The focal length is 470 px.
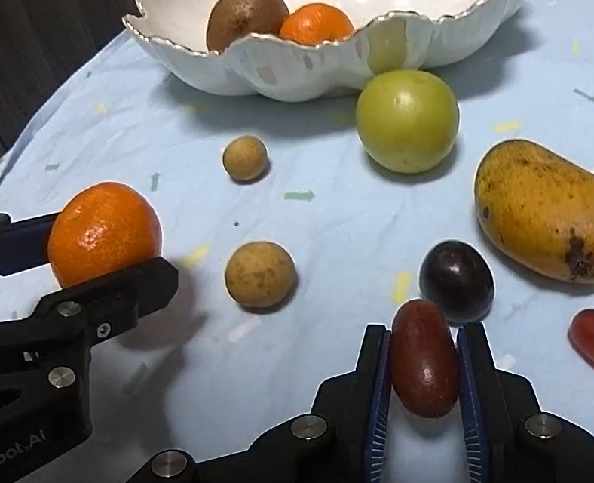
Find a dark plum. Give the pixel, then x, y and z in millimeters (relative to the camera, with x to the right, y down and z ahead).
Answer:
[457,281], at (53, 14, 147)

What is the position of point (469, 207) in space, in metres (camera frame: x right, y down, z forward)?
(0.074, -0.014, 0.191)

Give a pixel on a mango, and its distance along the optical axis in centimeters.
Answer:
[552,210], 13.9 centimeters

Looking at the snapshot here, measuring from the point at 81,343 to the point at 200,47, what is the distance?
0.264 metres

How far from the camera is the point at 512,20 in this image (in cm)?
29.0

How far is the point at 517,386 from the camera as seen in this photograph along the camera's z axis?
8.3 cm

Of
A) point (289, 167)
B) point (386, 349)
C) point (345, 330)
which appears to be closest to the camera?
point (386, 349)

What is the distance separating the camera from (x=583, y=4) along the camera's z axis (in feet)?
0.958

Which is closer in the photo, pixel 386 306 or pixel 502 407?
pixel 502 407

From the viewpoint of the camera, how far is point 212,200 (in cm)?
23.3

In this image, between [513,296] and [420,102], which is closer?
[513,296]

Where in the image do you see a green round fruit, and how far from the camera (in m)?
[406, 121], 0.186 m

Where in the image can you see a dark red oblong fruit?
[425, 357]

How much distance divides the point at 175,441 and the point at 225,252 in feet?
0.283

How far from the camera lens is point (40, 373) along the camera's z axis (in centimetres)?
9.7

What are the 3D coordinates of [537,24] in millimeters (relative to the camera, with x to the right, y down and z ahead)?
(170, -162, 281)

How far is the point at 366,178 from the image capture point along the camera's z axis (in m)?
0.217

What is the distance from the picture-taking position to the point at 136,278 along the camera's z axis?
0.145 meters

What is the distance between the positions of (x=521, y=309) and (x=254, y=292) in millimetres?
98

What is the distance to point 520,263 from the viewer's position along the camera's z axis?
164 millimetres

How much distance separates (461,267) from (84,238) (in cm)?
12.7
